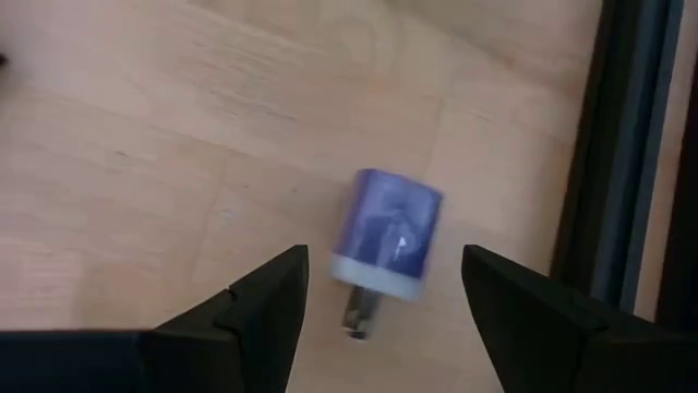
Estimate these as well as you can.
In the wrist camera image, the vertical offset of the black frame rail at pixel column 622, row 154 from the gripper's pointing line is 1 in up.
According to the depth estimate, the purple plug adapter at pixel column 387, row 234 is 4 in from the camera.
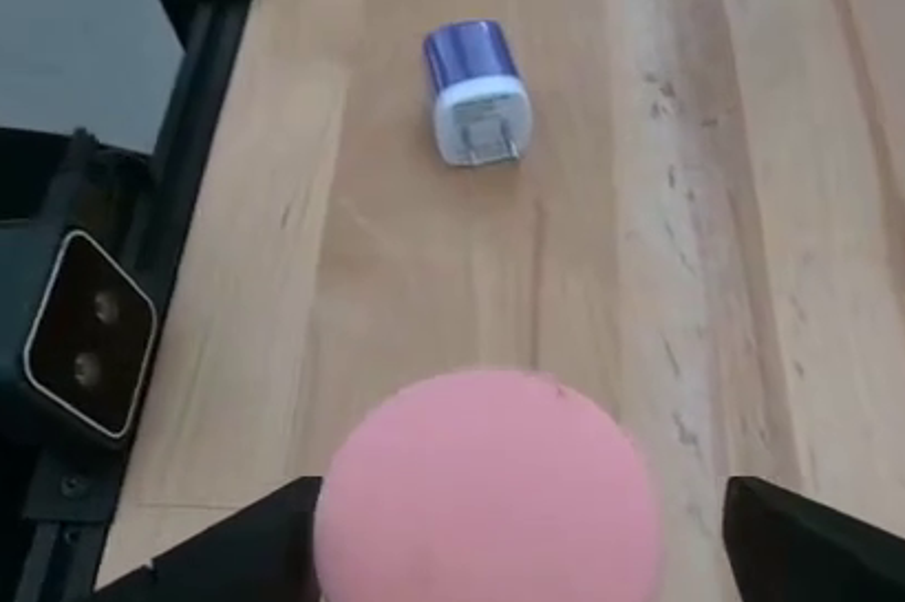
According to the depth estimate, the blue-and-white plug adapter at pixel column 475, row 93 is 9 in from the camera.
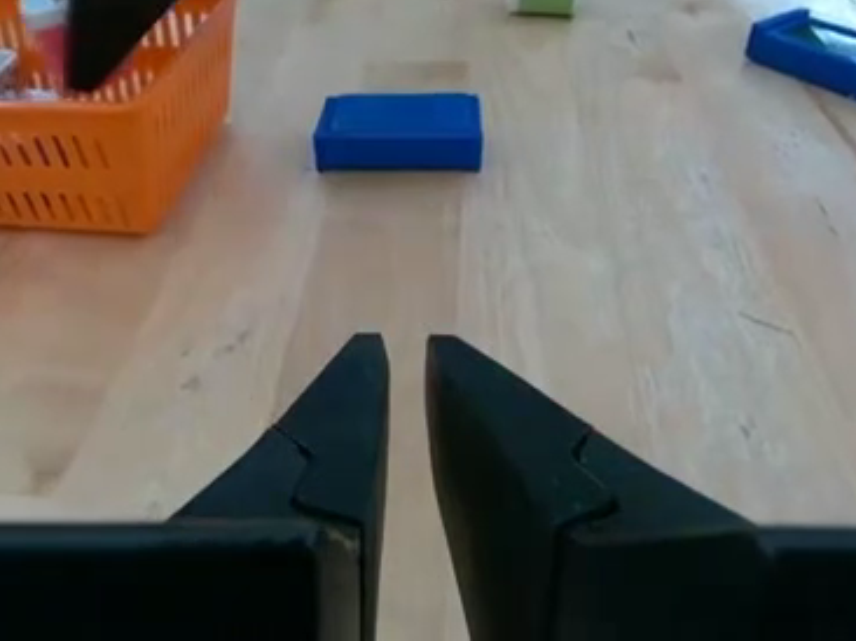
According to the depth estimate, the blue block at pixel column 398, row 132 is 11 in from the camera.
